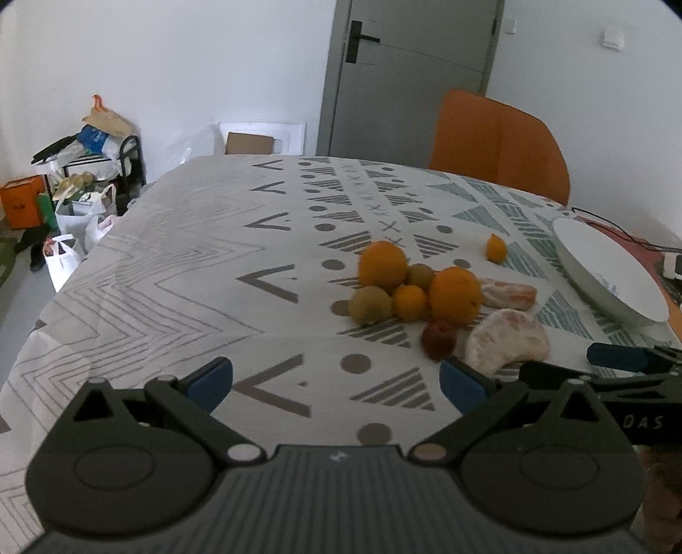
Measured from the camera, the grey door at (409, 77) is 136.3 centimetres away.
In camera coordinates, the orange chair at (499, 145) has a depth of 72.9 centimetres.
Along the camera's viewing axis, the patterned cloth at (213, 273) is 22.9 centimetres out.
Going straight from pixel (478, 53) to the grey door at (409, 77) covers 45.2 centimetres.
